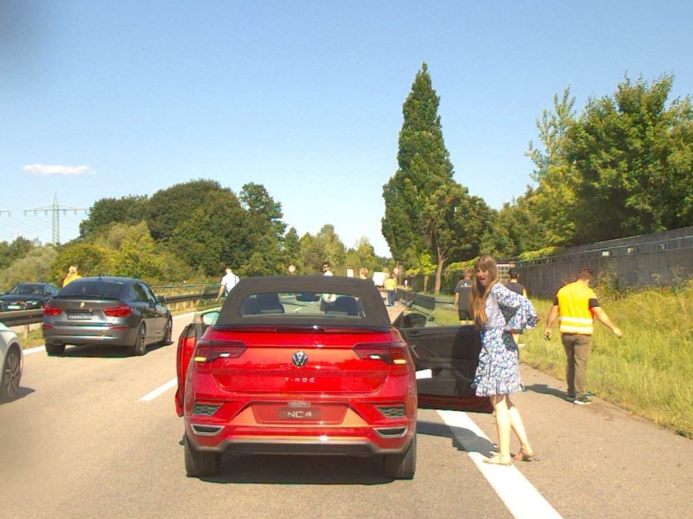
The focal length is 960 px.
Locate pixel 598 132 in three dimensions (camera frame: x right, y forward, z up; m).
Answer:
(7.79, 29.70, 3.73)

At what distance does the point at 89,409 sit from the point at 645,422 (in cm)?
630

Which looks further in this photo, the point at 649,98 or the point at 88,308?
the point at 649,98

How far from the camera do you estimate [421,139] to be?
6406 cm

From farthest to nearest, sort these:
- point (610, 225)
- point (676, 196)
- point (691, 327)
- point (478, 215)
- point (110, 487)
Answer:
point (478, 215) → point (610, 225) → point (676, 196) → point (691, 327) → point (110, 487)

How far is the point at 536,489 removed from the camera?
707 centimetres

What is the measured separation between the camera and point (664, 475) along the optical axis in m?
7.63

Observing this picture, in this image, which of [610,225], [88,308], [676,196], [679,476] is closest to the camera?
[679,476]

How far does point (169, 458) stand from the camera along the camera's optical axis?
823 cm

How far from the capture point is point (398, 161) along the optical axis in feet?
214

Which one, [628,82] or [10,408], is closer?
[10,408]

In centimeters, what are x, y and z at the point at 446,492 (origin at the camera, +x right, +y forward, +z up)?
(73, 696, -162)

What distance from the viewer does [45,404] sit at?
11465mm

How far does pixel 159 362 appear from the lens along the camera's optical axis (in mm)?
17346

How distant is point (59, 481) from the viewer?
282 inches

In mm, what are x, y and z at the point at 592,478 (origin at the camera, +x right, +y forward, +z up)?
(1939, 7533, -1643)

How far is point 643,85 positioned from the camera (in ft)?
96.0

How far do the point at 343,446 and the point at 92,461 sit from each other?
7.94 feet

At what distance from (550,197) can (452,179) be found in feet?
82.0

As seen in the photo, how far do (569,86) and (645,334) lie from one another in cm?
2459

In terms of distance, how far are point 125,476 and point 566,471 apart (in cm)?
350

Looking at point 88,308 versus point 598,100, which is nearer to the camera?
point 88,308

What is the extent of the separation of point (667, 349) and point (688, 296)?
10.4 feet
